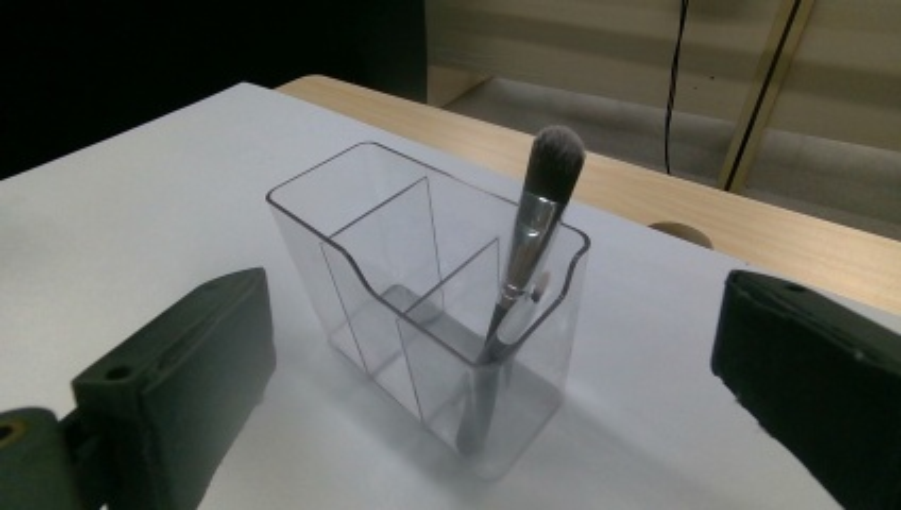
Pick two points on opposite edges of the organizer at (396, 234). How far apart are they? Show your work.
Physical size: about 14.9 cm
Edges: (318, 167), (563, 383)
Apparent size = sqrt((563 - 318)^2 + (383 - 167)^2) = 327 px
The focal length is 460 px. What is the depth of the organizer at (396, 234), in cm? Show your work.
Distance from the camera = focal length * physical size / apparent size = 460 * 14.9 / 327 = 21.0 cm
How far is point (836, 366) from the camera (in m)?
0.064
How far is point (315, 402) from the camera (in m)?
0.236
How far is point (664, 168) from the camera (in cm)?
148.0
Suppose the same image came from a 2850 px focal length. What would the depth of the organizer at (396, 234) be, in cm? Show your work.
Distance from the camera = focal length * physical size / apparent size = 2850 * 14.9 / 327 = 129.9 cm
